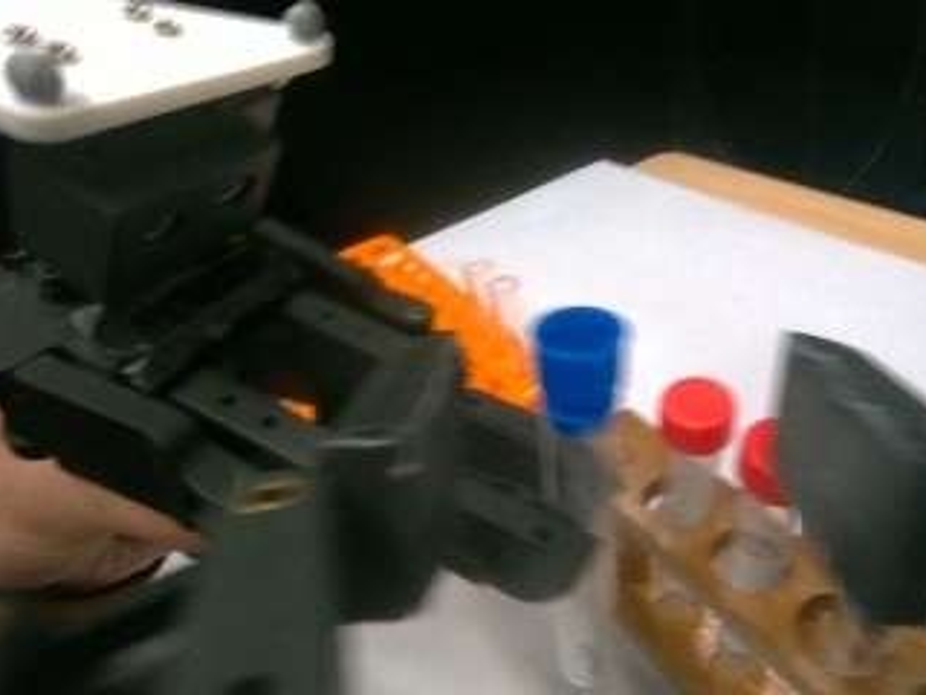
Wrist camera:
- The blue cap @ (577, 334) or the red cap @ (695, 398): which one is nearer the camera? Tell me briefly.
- The blue cap.
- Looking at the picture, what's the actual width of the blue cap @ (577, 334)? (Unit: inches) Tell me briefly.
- The blue cap @ (577, 334): about 0.5 inches.
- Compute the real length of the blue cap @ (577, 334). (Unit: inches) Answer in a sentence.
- It's about 0.9 inches long.
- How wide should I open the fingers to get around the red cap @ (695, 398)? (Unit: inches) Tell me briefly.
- Somewhere near 0.7 inches.
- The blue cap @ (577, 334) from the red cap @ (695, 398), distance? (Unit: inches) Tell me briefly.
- Around 2.9 inches.
